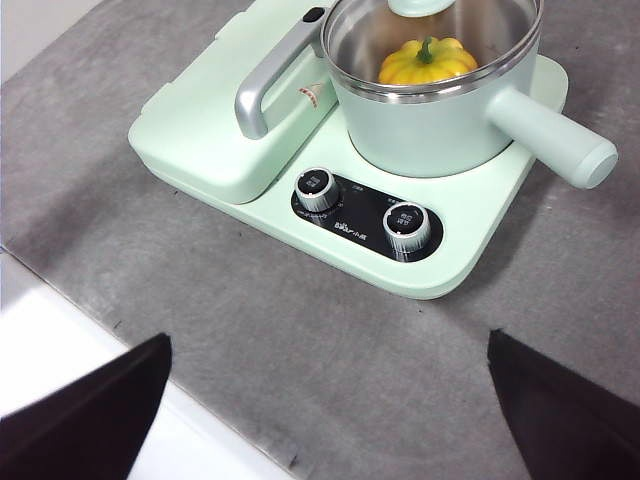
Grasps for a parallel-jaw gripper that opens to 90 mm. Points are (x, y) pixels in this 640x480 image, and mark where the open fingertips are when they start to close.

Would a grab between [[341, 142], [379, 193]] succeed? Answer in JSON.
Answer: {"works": false, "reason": "misses"}

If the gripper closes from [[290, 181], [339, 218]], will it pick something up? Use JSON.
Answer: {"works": true}

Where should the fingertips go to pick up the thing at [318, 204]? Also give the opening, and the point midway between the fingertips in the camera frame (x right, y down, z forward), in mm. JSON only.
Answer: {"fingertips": [[300, 169], [339, 221]], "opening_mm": 72, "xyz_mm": [-8, -37, 377]}

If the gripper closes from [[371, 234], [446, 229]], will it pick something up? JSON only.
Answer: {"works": true}

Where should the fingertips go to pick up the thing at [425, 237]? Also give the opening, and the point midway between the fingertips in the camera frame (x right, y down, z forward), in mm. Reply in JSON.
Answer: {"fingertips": [[373, 238], [444, 224]], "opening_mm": 53, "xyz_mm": [60, -5, 336]}

